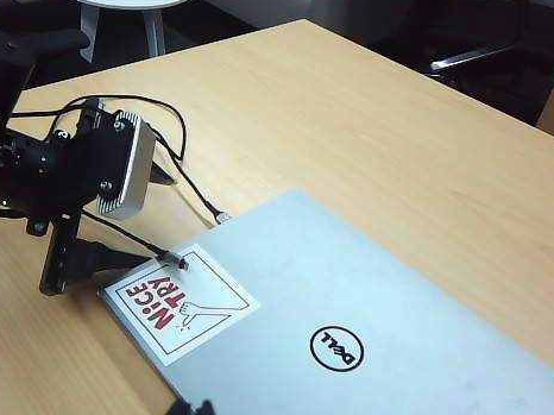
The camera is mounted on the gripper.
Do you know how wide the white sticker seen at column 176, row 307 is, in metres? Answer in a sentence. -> The white sticker seen at column 176, row 307 is approximately 0.089 metres in width.
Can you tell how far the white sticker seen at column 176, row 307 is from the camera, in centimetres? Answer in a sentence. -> From where the picture was taken, the white sticker seen at column 176, row 307 is about 42.1 centimetres away.
